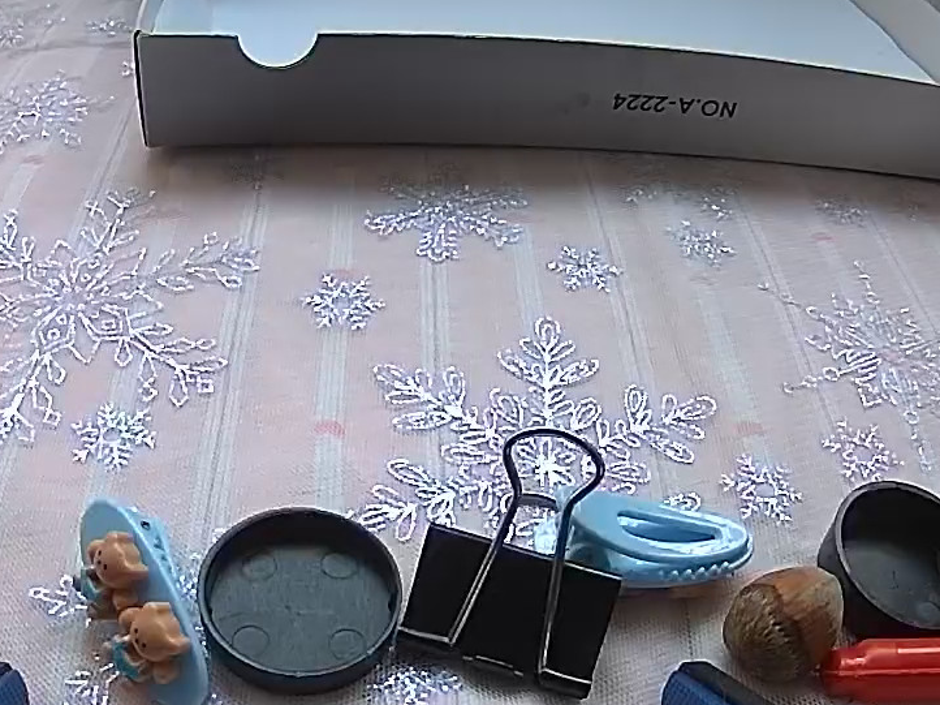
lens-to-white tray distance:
13.2 inches
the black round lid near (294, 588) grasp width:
1.3 inches
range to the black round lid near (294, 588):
6.4 inches
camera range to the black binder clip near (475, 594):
6.1 inches
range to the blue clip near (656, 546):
6.3 inches
